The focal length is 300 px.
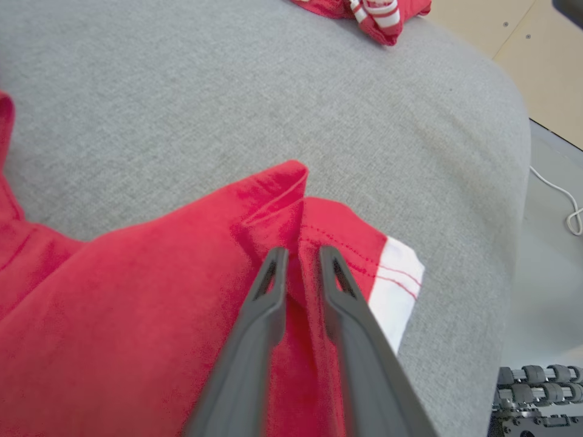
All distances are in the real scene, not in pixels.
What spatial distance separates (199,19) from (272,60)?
0.061m

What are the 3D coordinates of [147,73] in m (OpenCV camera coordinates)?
(-0.079, -0.080, 0.162)

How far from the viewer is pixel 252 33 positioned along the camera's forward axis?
0.697 ft

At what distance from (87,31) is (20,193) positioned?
127 millimetres

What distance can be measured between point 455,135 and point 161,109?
210 millimetres

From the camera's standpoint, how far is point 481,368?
133mm

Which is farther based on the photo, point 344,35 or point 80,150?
point 344,35

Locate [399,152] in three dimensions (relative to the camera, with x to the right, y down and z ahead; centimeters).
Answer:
(7.0, -4.3, 19.0)

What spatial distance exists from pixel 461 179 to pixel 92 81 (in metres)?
0.227

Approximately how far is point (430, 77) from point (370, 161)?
0.152 meters

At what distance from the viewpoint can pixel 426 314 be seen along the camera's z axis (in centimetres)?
13.5

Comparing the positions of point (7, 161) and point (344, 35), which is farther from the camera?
point (344, 35)

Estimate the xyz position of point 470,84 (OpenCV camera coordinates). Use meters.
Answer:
(0.177, -0.133, 0.287)

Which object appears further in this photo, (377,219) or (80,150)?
(377,219)

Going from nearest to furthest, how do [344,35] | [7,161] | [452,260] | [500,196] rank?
1. [7,161]
2. [452,260]
3. [500,196]
4. [344,35]

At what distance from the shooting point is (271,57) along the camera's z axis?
0.203 metres

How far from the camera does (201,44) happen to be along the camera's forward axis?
0.191 metres

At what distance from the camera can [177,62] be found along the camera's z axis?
17.4cm

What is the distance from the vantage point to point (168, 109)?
149mm

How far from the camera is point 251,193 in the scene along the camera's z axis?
0.126 metres

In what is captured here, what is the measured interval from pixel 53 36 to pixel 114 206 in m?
0.133

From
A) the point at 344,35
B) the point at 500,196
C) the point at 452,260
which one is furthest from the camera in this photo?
the point at 344,35

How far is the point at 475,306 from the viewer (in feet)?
0.490
